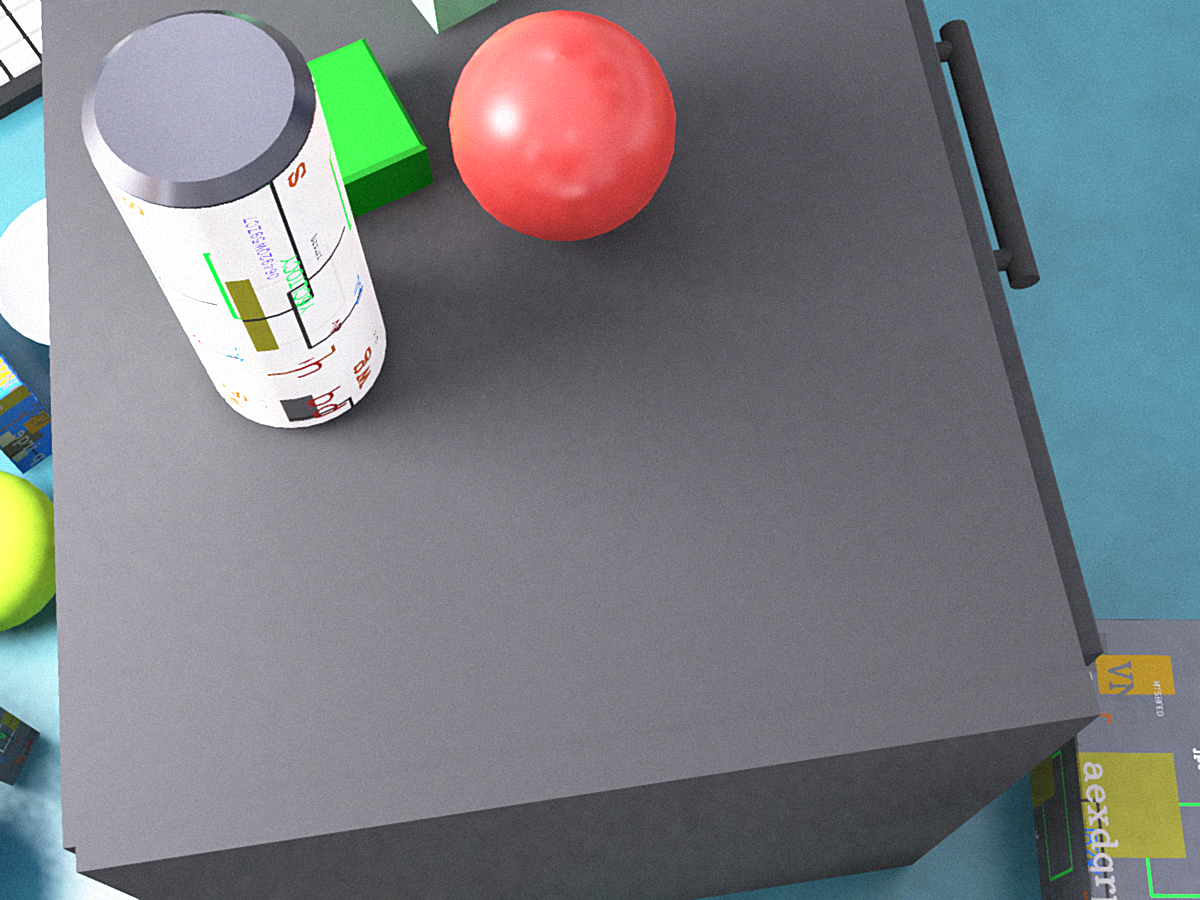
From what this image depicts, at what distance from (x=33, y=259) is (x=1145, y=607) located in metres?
0.58

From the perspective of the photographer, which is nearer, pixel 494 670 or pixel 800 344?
pixel 494 670

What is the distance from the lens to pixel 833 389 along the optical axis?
18.99 inches

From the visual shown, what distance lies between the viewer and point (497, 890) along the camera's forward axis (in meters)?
0.59

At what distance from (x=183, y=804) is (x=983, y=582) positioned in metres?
0.23

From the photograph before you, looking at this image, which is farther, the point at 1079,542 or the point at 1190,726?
the point at 1079,542

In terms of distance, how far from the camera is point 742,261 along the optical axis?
19.63 inches

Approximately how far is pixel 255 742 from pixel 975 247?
270 millimetres

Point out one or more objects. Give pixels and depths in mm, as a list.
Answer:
- can [240,211]: 363 mm

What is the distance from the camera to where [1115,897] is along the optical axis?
641mm

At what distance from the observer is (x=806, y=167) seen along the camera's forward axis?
20.13 inches

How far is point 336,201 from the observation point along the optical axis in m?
0.40

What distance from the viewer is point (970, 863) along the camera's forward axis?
0.72m

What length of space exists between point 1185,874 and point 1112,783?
0.04 meters

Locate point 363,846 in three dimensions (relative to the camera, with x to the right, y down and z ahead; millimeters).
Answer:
(-67, 113, 460)

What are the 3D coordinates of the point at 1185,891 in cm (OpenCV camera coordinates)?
(23.2, 17.5, 64.2)

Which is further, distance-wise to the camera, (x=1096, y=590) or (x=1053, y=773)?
(x=1096, y=590)

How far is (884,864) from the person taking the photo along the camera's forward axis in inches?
27.70
